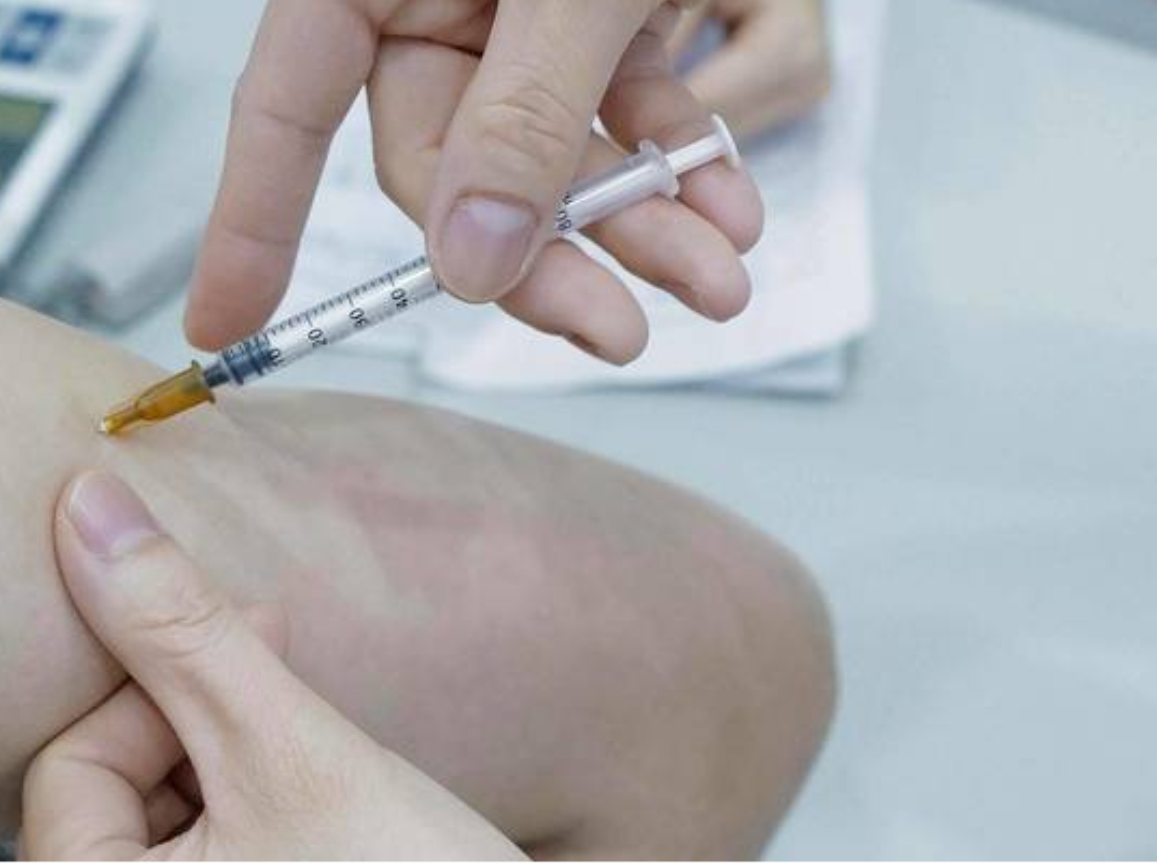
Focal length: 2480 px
Q: Could you estimate how far the syringe at (406, 287) is from the camera?
A: 349 mm
Q: How much larger is the depth of pixel (888, 197) than that of pixel (492, 703)?
A: 172 mm
Q: Work out whether pixel (1095, 253) or the syringe barrel at (328, 322) is the more distant one.
A: Pixel (1095, 253)
